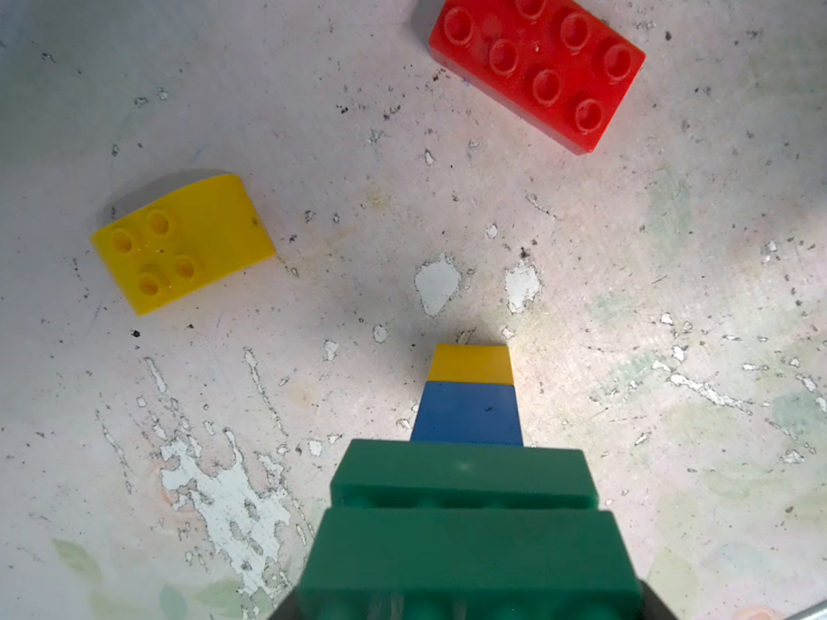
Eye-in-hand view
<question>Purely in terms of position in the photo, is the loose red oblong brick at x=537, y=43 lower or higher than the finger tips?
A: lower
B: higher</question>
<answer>B</answer>
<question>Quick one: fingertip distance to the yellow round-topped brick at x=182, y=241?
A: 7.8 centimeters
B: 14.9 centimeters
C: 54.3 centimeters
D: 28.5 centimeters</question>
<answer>B</answer>
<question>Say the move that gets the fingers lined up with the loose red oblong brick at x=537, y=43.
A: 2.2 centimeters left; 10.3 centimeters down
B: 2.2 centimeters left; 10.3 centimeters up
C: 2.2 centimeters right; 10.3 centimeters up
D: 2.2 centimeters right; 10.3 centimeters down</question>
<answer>C</answer>
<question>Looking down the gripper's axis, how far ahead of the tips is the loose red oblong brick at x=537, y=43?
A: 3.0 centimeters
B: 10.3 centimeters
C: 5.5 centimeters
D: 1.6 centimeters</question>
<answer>B</answer>
